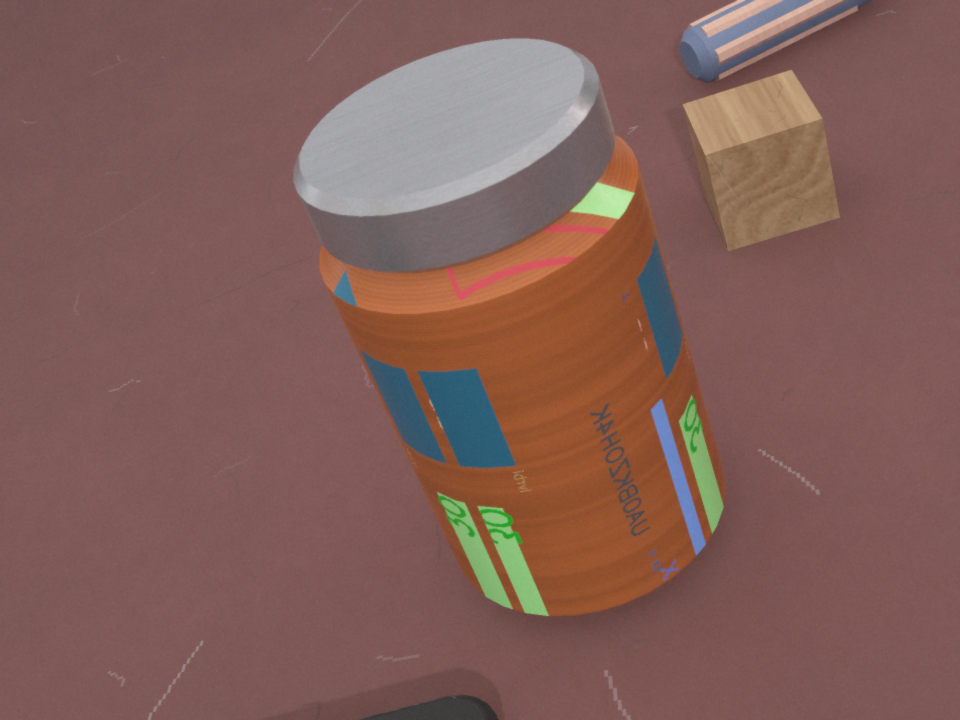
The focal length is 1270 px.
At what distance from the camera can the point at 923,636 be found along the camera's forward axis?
0.230 meters

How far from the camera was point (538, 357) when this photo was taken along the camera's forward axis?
214 millimetres

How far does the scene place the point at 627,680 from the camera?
0.243 m

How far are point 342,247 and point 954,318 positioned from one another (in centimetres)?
15.5

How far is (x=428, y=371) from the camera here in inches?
8.58

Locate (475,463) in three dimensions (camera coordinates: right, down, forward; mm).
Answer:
(-1, 19, 230)

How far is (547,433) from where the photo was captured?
223mm

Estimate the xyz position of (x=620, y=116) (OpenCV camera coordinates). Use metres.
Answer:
(0.046, -0.080, 0.420)

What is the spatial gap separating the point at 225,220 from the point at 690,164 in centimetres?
16.9

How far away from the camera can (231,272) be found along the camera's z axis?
42.0 centimetres

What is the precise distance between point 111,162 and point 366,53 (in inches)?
4.53

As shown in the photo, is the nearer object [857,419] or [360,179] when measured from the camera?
[360,179]

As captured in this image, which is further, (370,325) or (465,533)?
(465,533)

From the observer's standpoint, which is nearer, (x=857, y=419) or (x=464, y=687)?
(x=464, y=687)

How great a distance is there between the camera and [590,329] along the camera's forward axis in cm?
21.5

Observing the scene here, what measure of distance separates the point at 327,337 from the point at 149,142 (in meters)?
0.204

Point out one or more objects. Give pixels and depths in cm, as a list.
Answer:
- block [762,159]: 32.6 cm

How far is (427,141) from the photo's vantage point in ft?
0.694
